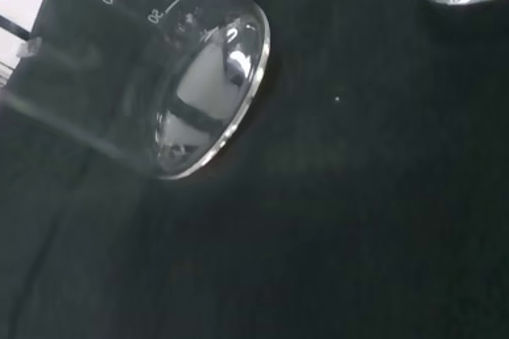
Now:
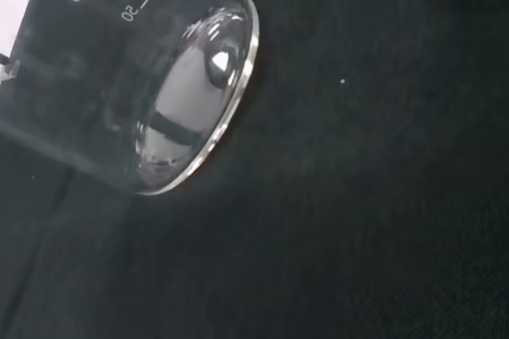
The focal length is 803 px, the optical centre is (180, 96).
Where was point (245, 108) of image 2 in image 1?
[254, 112]
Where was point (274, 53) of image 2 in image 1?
[282, 65]
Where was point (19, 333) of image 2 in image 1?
[40, 292]
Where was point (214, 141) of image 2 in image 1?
[225, 138]
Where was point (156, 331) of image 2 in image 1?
[167, 300]
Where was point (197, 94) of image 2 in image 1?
[212, 92]
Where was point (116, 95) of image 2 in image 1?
[140, 88]
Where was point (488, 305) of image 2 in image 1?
[443, 298]
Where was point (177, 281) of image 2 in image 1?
[188, 258]
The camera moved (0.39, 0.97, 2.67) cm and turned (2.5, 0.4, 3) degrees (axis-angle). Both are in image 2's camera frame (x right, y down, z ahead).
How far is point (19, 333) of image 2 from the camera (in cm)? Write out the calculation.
In image 1: (40, 292)
Lens distortion: small
Corrected for the turn = (40, 292) rotated by (-2.5, -0.4, -3) degrees = (44, 337)
Shift in x = 44 - 19 = 25 px
Pixels from centre = 44 - 180 = -136 px
Depth = (focal length * move right - pixels from centre * move ahead) / shift = (803 * 0.39 - (-136) * 2.67) / 25 = (313.17 - (-363.12)) / 25 = 676.29 / 25 = 27.1 cm
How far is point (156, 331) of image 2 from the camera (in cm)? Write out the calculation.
In image 1: (167, 300)
Lens distortion: small
Corrected for the turn = (167, 300) rotated by (-2.5, -0.4, -3) degrees = (173, 338)
Shift in x = 173 - 156 = 17 px
Pixels from centre = 173 - 180 = -7 px
Depth = (focal length * move right - pixels from centre * move ahead) / shift = (803 * 0.39 - (-7) * 2.67) / 17 = (313.17 - (-18.69)) / 17 = 331.86 / 17 = 19.5 cm
